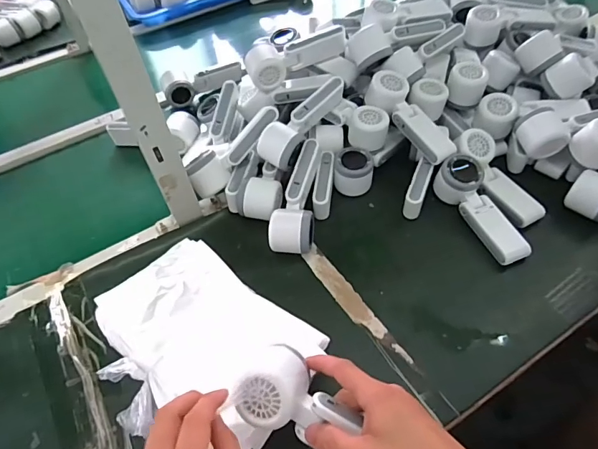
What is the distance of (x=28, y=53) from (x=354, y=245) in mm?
1005

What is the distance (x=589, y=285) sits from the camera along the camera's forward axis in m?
0.527

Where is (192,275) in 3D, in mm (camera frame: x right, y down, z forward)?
(-129, 61, 512)

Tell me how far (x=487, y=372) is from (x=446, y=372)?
0.145 feet

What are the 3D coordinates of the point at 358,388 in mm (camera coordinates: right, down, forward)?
(48, 134, 346)

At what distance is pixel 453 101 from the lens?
681 millimetres

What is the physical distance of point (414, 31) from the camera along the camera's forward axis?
678mm

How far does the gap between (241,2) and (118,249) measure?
32.80 inches

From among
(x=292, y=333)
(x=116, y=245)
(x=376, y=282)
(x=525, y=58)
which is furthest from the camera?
(x=525, y=58)

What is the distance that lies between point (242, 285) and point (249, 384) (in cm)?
16.6

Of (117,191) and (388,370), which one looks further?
(117,191)

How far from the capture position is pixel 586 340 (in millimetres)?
1246

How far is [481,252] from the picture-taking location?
0.572m

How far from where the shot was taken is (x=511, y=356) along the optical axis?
482mm

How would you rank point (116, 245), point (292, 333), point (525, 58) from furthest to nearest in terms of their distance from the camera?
point (525, 58) → point (116, 245) → point (292, 333)

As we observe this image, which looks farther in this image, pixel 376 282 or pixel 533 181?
pixel 533 181

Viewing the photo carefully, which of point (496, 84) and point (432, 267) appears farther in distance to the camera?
point (496, 84)

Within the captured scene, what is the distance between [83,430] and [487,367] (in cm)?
45.2

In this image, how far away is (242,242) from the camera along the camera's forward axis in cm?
60.4

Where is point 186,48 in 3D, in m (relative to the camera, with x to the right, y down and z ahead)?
(-0.307, -0.482, 1.162)

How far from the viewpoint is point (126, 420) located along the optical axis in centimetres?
45.2

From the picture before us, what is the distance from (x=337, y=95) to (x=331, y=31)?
11.5 cm

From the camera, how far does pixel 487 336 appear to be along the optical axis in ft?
1.655
